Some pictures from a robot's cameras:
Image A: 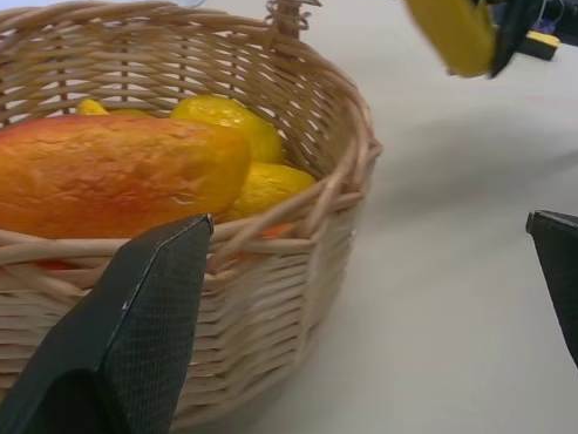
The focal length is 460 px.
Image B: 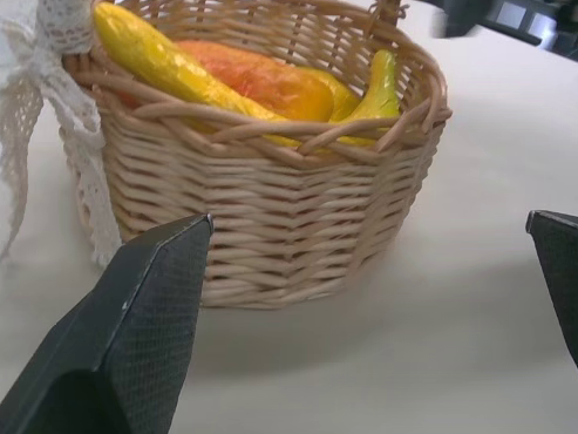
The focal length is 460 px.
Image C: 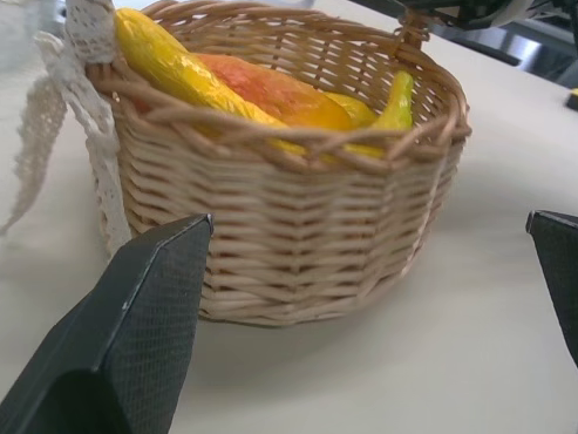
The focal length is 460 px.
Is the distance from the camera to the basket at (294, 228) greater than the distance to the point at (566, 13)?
no
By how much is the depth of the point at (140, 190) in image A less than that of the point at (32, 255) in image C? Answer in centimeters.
7
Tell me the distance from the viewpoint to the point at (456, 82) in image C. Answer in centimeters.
25
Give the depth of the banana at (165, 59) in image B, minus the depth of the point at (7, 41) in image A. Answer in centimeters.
-3
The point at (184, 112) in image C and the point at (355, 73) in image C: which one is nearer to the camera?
point at (184, 112) in image C
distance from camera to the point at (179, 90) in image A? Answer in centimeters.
29
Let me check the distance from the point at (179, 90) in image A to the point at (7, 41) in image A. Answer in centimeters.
9
